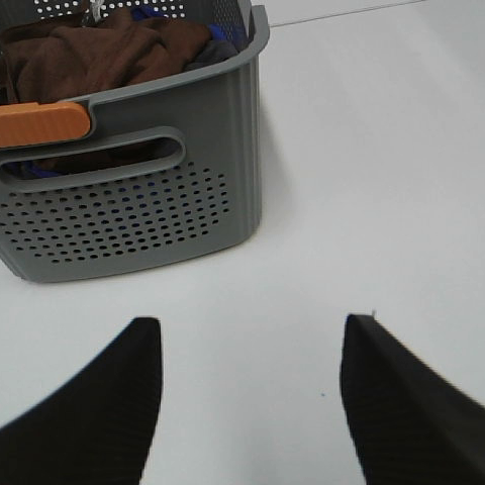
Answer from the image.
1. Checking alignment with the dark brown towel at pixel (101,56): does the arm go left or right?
left
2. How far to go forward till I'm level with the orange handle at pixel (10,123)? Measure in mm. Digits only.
191
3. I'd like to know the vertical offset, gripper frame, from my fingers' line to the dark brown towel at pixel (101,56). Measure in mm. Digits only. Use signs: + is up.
52
